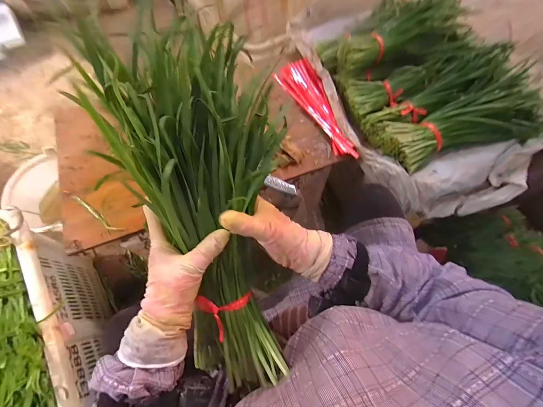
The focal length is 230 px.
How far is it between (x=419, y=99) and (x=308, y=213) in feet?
1.328

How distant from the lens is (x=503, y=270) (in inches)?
27.52

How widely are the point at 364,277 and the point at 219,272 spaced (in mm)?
180

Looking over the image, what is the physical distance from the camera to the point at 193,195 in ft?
0.901

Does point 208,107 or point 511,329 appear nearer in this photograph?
point 511,329

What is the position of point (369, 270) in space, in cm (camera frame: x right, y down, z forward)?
(12.2, 8.3, 29.0)

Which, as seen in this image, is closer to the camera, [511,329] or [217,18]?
[511,329]

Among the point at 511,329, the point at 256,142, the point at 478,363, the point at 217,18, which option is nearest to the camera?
the point at 478,363

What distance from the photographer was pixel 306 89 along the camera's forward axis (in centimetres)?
65.7

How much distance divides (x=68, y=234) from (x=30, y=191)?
39.6 centimetres

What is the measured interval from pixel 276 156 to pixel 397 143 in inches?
11.07

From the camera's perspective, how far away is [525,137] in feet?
1.601

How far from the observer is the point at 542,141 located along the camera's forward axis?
477 millimetres

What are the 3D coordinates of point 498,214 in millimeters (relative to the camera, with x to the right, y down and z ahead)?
(698, 33, 720)

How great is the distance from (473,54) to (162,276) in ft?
2.781

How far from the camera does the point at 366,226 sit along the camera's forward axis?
46.4 cm

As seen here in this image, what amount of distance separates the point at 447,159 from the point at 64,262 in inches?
40.32

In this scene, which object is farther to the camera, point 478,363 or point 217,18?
point 217,18

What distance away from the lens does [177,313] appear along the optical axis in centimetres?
25.1

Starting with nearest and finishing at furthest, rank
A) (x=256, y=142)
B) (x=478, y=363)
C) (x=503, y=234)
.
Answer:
(x=478, y=363)
(x=256, y=142)
(x=503, y=234)

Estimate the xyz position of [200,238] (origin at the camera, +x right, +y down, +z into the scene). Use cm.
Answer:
(-8.4, 4.1, 28.0)

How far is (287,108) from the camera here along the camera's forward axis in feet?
2.130

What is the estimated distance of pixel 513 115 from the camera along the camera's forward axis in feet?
1.551
